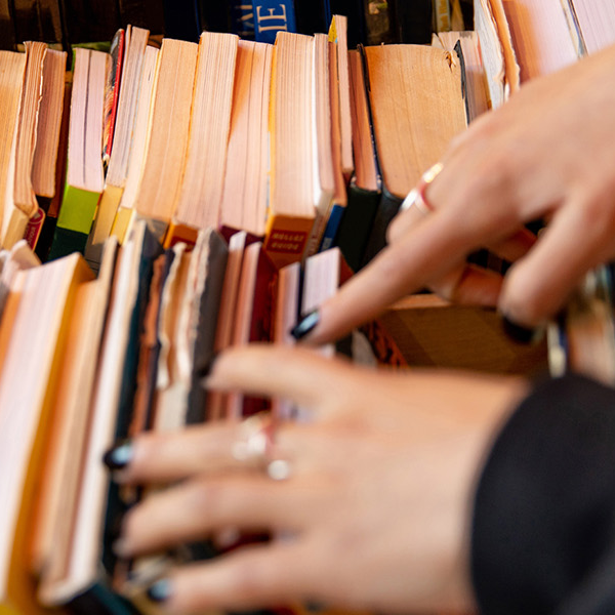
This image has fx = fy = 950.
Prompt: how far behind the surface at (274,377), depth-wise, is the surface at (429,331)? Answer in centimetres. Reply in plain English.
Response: The surface at (429,331) is 23.3cm farther back.

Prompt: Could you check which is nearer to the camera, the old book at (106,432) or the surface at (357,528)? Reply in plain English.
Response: It's the surface at (357,528).

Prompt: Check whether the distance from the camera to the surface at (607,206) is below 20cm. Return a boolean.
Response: False

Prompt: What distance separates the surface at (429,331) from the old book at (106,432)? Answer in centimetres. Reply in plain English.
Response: About 28.3cm apart.

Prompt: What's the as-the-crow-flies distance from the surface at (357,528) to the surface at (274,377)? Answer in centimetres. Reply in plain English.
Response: Estimated: 7.8cm.

